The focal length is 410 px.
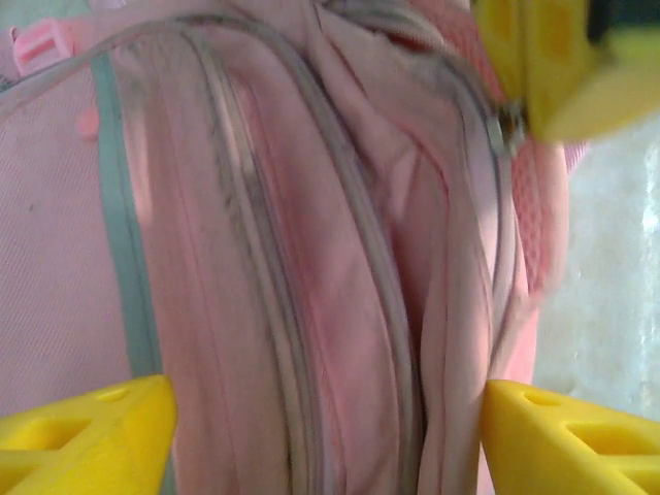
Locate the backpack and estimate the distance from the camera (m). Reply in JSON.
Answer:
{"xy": [310, 259], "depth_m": 0.127}

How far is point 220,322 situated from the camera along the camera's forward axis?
130 millimetres

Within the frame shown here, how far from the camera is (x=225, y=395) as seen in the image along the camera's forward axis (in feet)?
0.41

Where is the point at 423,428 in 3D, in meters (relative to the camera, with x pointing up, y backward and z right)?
(-0.047, -0.108, 0.027)

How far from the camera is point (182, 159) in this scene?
0.474 ft

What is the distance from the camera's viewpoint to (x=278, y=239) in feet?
0.42

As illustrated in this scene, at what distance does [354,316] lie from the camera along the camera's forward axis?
117 millimetres

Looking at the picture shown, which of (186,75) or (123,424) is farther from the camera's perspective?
(186,75)

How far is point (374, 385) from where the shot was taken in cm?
11.2

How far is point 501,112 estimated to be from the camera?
0.10 m

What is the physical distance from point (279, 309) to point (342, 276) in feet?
0.07

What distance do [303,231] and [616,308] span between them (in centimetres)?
13.4

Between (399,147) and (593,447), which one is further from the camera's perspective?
(399,147)

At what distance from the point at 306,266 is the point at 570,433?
8.0 cm

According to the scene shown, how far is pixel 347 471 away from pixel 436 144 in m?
0.09

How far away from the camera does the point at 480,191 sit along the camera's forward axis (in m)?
0.10

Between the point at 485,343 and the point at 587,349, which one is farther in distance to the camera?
the point at 587,349

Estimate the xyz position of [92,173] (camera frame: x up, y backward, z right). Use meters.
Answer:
(0.032, -0.167, -0.096)
